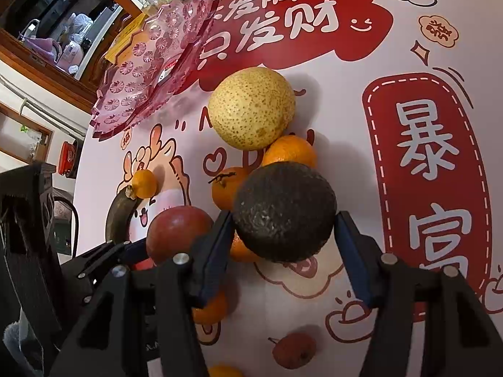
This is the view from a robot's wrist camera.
> Is the dark avocado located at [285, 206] narrow enough for the fingers, given they open to 37 millimetres?
A: No B: Yes
A: No
> In this wrist-camera image, is the small orange located at [287, 147] closer to the camera than the dark avocado or farther from it?
A: farther B: closer
A: farther
> Which vertical direction in the frame gets the dark avocado over to the small orange located at [287, 147]?
A: down B: up
B: up
